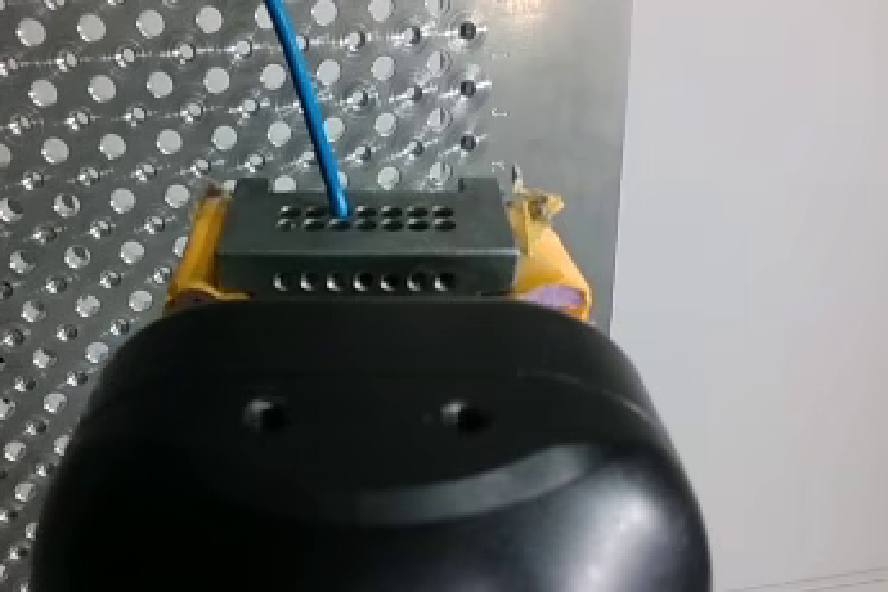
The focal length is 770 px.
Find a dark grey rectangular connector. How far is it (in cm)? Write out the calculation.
Pixel: (423, 243)
Edge pixels: (222, 236), (513, 236)
Span in the image = 513 - 222 = 291 px
True span ≈ 4.2 cm
Depth = focal length × true span / span in the image = 770 × 4.2 / 291 = 11.1 cm
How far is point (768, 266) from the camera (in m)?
0.336
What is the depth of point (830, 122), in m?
0.316
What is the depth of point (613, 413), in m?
0.074
